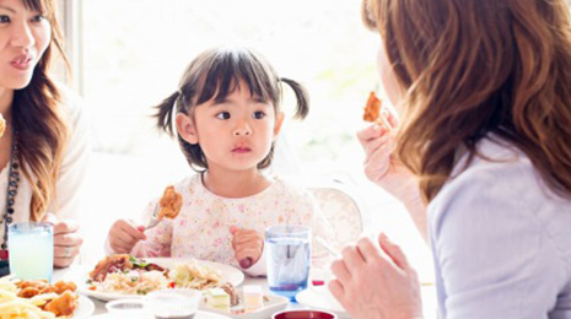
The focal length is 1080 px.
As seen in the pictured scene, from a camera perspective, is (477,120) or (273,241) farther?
(273,241)

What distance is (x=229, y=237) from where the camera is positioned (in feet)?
7.68

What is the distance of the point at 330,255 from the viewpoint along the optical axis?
7.24 ft

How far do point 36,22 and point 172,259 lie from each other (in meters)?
0.64

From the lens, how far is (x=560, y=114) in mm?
1371

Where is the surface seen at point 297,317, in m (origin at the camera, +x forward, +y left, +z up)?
(1.64, -0.02, -0.24)

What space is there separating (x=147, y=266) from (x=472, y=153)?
87cm

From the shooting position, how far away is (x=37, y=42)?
2382 mm

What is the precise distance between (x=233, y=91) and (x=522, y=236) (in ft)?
3.82

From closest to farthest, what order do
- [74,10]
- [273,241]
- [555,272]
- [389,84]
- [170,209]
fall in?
[555,272]
[389,84]
[273,241]
[170,209]
[74,10]

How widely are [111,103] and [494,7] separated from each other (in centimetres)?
214

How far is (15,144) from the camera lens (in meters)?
2.42

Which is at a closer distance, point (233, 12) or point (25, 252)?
point (25, 252)

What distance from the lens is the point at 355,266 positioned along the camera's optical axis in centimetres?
152

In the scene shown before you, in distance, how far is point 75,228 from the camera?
2.20 metres

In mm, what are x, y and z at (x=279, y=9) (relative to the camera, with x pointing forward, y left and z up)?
(3560, 20, 494)

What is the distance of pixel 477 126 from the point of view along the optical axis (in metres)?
1.37

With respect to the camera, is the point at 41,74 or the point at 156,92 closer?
the point at 41,74

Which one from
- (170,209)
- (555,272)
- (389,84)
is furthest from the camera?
(170,209)

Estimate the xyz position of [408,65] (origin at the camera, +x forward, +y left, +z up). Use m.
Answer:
(1.43, -0.16, 0.12)

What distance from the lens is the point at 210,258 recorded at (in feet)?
7.57

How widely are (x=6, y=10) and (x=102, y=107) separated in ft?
3.38

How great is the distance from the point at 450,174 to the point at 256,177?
3.53ft
